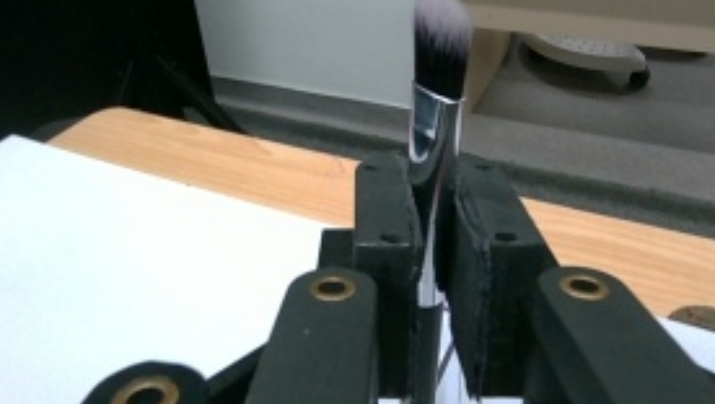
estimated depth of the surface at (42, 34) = 131.1 cm
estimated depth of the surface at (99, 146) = 50.6 cm
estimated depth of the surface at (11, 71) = 127.7 cm
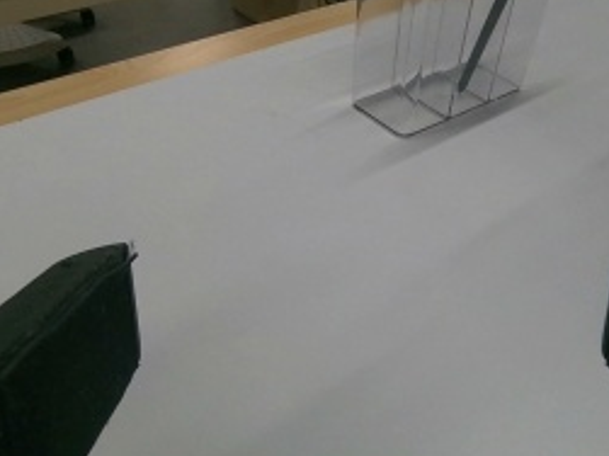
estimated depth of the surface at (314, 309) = 24.9 cm
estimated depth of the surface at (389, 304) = 25.1 cm
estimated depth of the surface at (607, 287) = 25.7 cm
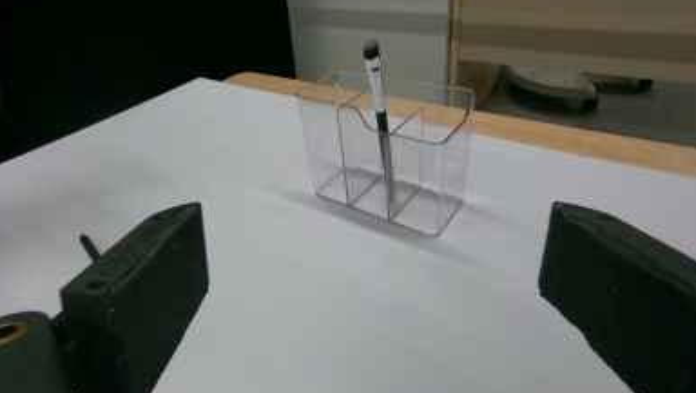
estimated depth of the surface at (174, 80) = 148.7 cm
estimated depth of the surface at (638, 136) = 151.9 cm
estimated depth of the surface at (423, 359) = 23.2 cm
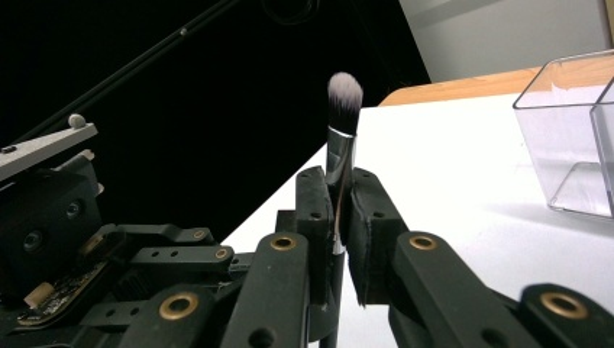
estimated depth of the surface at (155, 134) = 114.7 cm
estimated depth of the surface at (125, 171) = 110.4 cm
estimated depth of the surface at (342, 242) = 9.7 cm
